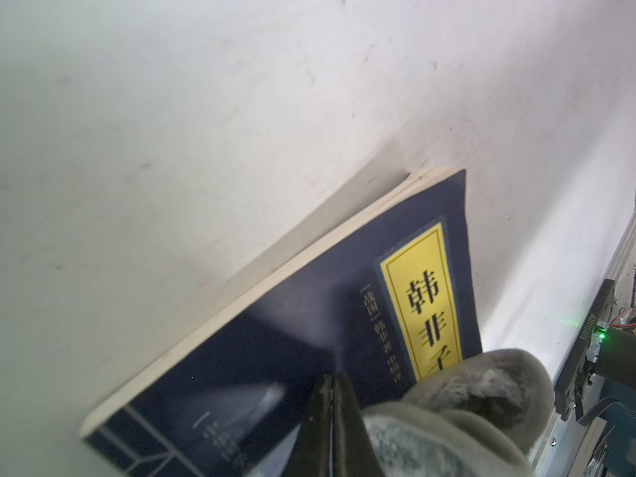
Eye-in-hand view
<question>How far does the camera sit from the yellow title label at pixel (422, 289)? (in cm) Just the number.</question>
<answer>11.9</answer>
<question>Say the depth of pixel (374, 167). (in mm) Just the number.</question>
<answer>100</answer>
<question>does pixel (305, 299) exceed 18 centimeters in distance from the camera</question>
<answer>No.</answer>
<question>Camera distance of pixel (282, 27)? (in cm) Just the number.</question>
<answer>7.4</answer>
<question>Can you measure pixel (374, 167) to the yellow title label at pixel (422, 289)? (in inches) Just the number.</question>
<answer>2.2</answer>
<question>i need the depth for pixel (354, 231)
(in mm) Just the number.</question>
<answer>91</answer>
